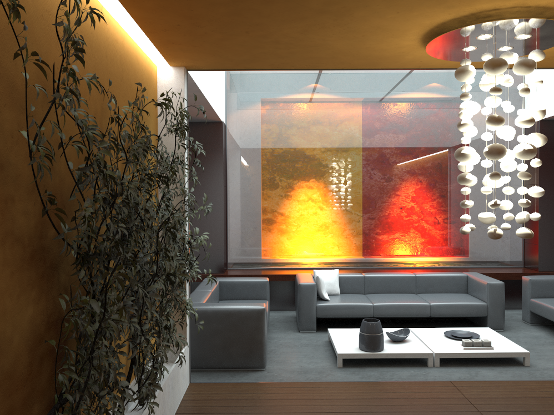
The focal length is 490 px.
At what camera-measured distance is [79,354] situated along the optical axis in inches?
76.7

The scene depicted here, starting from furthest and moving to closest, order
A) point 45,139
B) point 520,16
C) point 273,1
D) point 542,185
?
point 542,185 > point 520,16 > point 273,1 > point 45,139

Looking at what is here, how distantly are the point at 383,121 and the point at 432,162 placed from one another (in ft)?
3.53

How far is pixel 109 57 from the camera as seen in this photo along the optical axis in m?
3.24

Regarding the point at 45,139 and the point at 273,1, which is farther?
the point at 273,1

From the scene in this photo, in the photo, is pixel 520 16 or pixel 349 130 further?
pixel 349 130

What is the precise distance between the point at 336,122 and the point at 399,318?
330 centimetres

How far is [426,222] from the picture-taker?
8251mm

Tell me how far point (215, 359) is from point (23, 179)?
339 centimetres

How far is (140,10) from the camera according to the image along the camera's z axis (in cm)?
321

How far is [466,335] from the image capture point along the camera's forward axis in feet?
18.9

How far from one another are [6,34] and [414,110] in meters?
7.14

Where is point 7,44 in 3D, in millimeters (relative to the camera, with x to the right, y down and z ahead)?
(-1100, -667, 2013)

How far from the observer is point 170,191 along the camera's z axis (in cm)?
415

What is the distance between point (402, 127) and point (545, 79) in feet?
7.33

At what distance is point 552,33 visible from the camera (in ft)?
11.5

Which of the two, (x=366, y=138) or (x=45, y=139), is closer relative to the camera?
(x=45, y=139)

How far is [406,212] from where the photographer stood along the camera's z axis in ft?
27.1

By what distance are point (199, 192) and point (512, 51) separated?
503 centimetres

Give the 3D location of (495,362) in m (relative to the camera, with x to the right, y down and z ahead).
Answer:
(2.36, 1.67, 5.29)

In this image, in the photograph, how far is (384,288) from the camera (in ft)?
23.5

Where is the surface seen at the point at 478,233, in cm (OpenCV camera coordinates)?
(338, 44, 825)

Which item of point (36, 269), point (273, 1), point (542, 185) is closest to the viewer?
point (36, 269)
